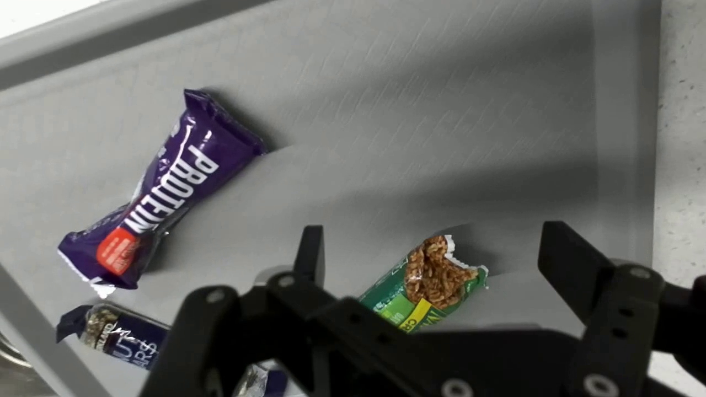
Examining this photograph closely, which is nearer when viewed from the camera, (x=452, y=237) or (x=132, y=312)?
(x=452, y=237)

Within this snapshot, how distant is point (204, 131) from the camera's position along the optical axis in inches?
7.86

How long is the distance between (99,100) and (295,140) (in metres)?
0.106

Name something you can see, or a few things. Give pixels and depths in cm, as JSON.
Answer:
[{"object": "purple protein bar", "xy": [171, 185], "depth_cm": 20.5}, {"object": "green granola bar", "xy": [389, 300], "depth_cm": 23.8}]

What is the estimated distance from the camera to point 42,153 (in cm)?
23.0

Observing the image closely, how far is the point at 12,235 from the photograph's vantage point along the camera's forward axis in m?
0.257

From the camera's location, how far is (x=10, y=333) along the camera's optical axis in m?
0.275

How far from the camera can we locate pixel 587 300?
0.417 feet

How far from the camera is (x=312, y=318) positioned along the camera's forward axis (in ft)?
0.305

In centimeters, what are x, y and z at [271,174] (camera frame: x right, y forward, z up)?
(-4.8, 22.9, 1.1)

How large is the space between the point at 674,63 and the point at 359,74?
152mm

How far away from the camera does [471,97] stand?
20.5cm

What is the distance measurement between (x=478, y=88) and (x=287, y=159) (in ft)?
0.353

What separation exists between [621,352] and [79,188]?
0.892 feet

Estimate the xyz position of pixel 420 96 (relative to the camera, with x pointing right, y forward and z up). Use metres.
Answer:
(0.033, 0.206, 0.050)

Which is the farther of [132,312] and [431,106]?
[132,312]

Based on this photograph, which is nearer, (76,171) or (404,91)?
(404,91)

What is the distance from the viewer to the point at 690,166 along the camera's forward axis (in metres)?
0.217
